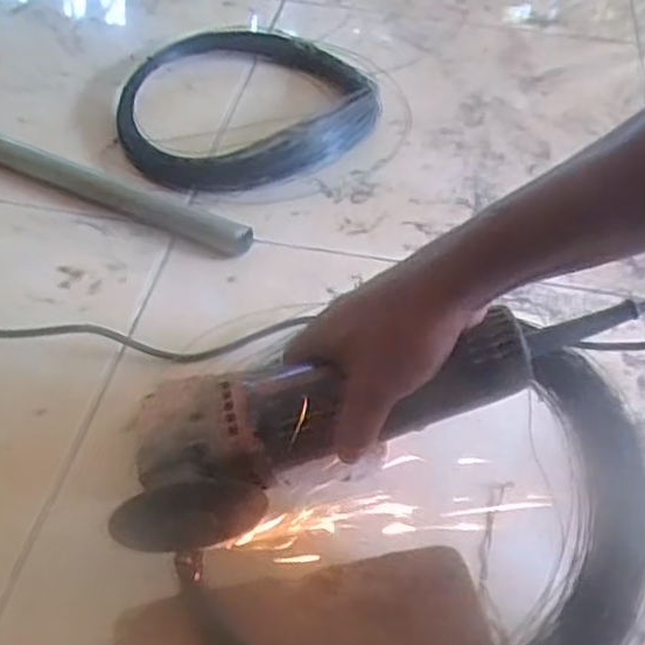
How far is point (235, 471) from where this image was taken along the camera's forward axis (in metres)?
0.444

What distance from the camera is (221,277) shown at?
2.331 feet

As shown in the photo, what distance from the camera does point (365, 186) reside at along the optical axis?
0.809 metres

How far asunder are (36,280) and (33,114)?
0.748 feet

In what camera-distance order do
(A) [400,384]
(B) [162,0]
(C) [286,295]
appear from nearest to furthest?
1. (A) [400,384]
2. (C) [286,295]
3. (B) [162,0]

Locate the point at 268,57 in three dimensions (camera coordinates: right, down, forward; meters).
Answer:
(-0.062, -0.306, 0.888)

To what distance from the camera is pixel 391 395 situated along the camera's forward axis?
1.399 feet

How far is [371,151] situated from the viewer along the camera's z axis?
84.4cm

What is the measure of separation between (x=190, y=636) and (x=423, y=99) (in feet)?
2.219

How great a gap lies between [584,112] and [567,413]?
553mm

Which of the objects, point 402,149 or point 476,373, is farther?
point 402,149

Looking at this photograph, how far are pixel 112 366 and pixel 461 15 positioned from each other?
697mm

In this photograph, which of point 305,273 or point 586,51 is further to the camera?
point 586,51

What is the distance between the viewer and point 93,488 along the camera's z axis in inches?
22.33

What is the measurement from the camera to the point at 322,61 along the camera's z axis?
0.906 meters

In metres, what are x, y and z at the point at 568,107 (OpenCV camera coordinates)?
(0.300, -0.262, 0.932)

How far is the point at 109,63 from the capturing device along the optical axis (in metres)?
0.899

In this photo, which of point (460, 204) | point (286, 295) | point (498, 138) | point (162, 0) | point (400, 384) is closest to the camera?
point (400, 384)

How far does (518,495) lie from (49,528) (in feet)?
1.134

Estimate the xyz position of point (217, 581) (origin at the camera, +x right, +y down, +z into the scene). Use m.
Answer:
(-0.065, 0.160, 0.472)

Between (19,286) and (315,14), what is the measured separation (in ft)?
1.731

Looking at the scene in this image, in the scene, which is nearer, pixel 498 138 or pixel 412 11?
pixel 498 138

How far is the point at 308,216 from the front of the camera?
76.9 centimetres
